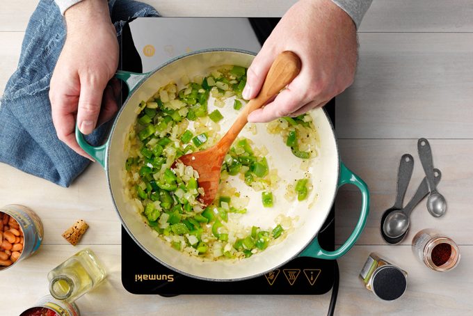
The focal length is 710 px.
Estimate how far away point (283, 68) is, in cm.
76.7
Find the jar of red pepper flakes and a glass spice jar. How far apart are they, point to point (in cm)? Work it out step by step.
Jar of red pepper flakes: at (435, 250), depth: about 94.7 cm
Glass spice jar: at (383, 278), depth: about 92.1 cm
Offset in the image plane: about 8.2 cm
Depth offset = 94.7 - 92.1 = 2.6 cm
Distance = sqrt(offset in the image plane^2 + depth offset^2) = sqrt(8.2^2 + 2.6^2) = 8.6 cm
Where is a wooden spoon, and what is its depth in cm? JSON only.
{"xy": [219, 151], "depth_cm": 88.7}
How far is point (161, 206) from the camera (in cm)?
92.6
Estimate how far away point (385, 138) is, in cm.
97.1
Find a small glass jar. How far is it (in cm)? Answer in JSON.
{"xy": [76, 276], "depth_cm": 92.4}
